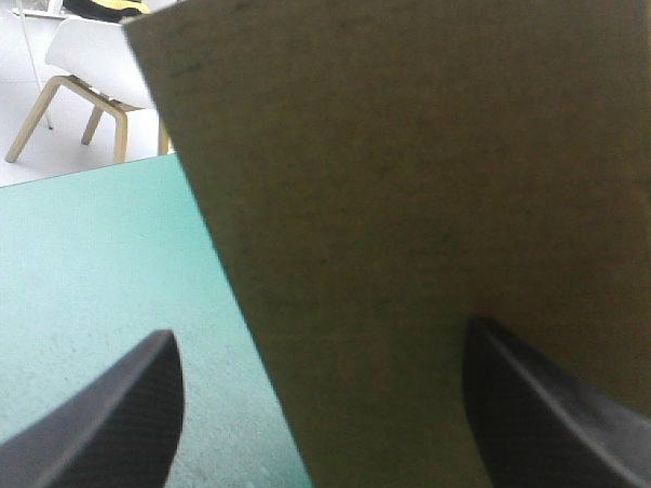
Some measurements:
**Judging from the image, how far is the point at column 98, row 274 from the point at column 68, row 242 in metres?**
About 0.059 metres

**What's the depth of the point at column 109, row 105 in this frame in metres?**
About 2.219 metres

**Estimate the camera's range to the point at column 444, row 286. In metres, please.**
About 0.122 metres

